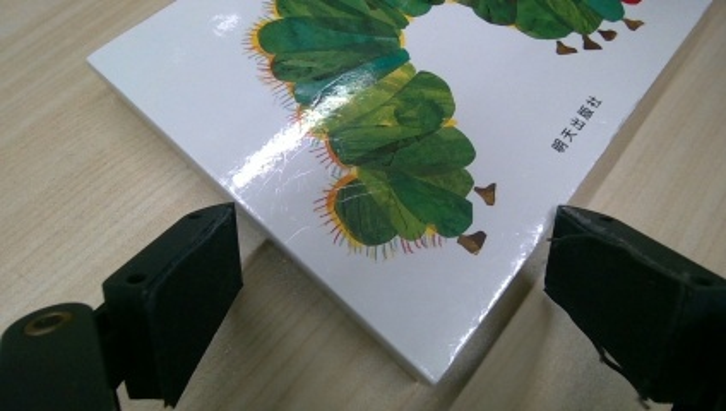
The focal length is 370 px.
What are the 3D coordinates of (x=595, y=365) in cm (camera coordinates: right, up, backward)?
(6.1, -4.2, -9.8)

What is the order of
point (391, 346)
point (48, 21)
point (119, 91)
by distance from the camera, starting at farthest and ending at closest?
point (48, 21)
point (119, 91)
point (391, 346)

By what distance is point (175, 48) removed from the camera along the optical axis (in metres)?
0.111

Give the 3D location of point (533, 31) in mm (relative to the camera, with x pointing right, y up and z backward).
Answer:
(56, 57, -121)

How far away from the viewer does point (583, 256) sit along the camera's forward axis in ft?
0.257

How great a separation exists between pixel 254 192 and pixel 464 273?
0.057m

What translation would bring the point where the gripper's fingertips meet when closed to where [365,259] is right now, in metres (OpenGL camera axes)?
(-0.009, -0.006, 0.021)

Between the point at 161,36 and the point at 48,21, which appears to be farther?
the point at 48,21

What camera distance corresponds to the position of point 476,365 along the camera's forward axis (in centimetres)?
9.7

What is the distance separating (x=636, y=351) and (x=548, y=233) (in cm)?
3.2

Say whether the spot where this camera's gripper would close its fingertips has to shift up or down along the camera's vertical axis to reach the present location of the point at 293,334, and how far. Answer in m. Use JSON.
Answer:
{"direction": "down", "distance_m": 0.027}

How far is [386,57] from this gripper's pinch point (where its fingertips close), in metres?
0.053

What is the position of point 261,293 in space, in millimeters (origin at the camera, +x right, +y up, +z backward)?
(-28, -24, -102)

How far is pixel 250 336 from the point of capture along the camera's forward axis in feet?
0.320

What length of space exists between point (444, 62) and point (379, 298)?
74mm

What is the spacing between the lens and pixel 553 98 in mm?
112

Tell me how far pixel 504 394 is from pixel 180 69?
0.127 m

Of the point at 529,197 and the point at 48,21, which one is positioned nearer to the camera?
the point at 529,197

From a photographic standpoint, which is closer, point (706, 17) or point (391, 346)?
point (391, 346)

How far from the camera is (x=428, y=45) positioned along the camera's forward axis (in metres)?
0.116

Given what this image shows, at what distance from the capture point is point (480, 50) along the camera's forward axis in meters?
0.117

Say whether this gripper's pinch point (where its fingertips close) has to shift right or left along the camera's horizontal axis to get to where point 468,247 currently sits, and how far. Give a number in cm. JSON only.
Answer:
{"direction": "right", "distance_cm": 1.7}

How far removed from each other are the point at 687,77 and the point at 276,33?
5.84 inches

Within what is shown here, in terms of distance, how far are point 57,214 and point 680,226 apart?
18.7 cm

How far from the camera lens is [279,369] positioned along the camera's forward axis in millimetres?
95

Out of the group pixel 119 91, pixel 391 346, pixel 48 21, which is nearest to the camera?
pixel 391 346

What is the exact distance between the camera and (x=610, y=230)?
0.075 metres
